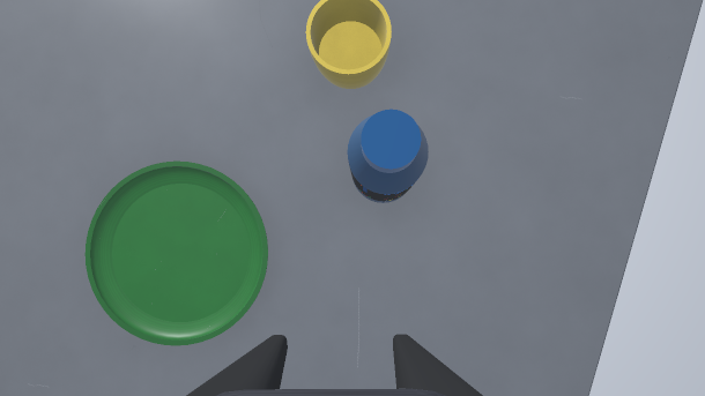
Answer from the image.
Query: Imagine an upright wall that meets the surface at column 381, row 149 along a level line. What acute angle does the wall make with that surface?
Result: approx. 90°
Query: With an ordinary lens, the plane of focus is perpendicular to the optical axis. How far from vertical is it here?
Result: approx. 84°
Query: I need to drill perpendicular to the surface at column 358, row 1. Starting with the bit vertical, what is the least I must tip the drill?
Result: approx. 88°
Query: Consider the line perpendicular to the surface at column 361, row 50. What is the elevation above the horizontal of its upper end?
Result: approx. 90°
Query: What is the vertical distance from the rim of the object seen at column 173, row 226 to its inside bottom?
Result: approx. 0.7 cm
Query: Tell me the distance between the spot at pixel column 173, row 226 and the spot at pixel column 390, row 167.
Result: approx. 18.5 cm
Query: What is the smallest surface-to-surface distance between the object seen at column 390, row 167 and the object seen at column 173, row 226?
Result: approx. 7.1 cm
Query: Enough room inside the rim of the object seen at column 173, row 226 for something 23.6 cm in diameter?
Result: no
